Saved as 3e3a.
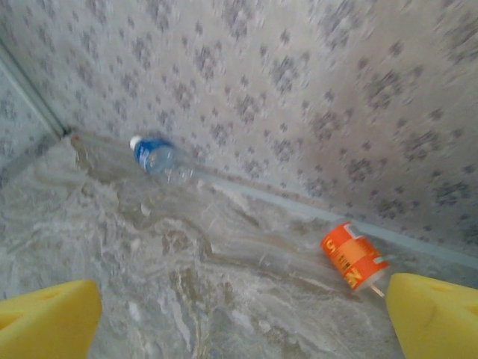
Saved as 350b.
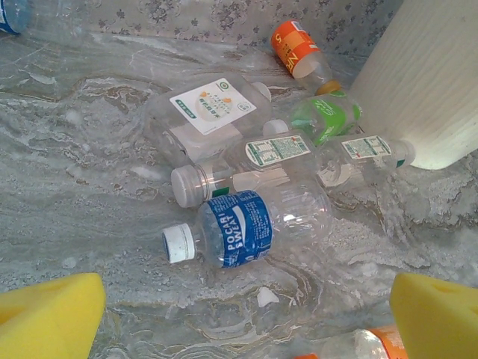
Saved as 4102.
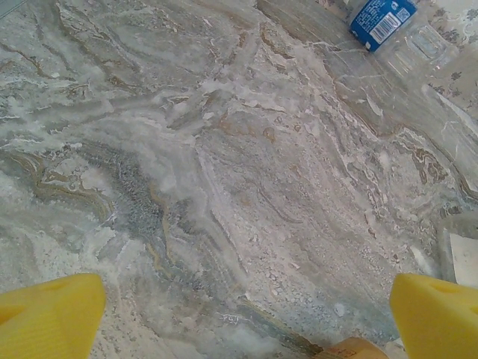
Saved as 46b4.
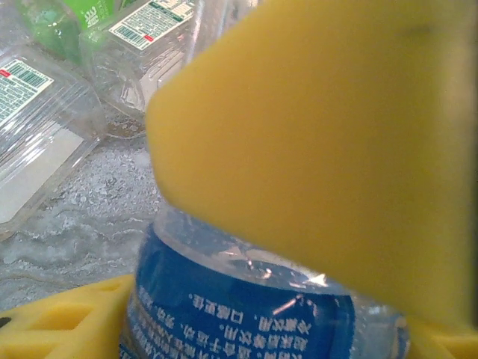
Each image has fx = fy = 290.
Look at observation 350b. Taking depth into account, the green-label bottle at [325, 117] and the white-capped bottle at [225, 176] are 16.8 cm apart.
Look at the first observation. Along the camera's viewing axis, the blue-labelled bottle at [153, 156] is 54.6 cm out.
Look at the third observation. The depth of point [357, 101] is 34.4 cm.
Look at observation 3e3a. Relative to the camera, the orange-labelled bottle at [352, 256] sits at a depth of 38.1 cm.
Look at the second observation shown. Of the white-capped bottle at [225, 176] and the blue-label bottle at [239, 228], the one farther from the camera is the white-capped bottle.
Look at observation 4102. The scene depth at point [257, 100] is 29.2 cm.
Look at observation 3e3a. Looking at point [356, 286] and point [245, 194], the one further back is point [245, 194].
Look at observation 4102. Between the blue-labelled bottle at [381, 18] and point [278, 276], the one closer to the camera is point [278, 276].
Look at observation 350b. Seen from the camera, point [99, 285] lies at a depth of 9.3 cm.
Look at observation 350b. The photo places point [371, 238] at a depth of 35.9 cm.
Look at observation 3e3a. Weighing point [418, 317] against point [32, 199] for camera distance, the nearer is point [418, 317].
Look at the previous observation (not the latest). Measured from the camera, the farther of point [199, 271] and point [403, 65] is point [403, 65].
